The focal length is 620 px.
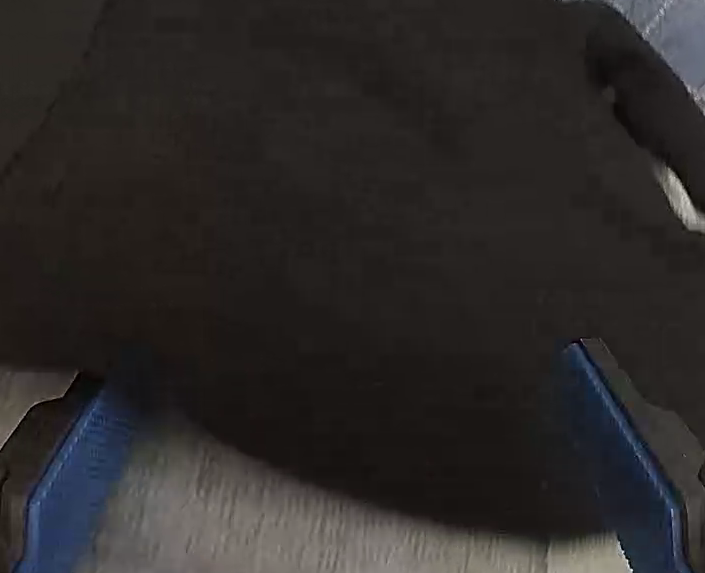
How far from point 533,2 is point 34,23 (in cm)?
18.3

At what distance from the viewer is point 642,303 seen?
183 millimetres

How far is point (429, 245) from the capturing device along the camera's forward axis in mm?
156

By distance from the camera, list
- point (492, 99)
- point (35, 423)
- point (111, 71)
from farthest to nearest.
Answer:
point (492, 99) → point (111, 71) → point (35, 423)

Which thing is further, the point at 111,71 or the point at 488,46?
the point at 488,46

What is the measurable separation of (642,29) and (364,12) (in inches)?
10.04

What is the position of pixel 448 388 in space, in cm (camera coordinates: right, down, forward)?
(2.2, 2.4, 14.4)

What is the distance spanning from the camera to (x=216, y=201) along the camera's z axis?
13.7cm

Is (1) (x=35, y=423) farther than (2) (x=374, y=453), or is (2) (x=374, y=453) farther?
(2) (x=374, y=453)

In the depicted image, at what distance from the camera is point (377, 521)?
0.13m

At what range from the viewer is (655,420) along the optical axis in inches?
3.44

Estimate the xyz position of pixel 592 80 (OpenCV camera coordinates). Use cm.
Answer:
(10.0, -8.3, 23.3)

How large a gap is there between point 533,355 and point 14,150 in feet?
0.45

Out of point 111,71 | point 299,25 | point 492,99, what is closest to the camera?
point 111,71

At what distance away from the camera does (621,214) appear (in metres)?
0.20

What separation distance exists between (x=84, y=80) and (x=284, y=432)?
0.10 meters

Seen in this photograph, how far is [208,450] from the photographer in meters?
0.12

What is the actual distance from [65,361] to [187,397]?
1.02 inches

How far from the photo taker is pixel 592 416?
0.327ft

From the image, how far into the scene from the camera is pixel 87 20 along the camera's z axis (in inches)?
5.57

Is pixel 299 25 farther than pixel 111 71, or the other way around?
pixel 299 25

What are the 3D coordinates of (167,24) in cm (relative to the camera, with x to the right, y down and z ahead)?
(-5.1, -7.0, 15.2)

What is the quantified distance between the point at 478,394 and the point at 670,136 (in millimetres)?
186
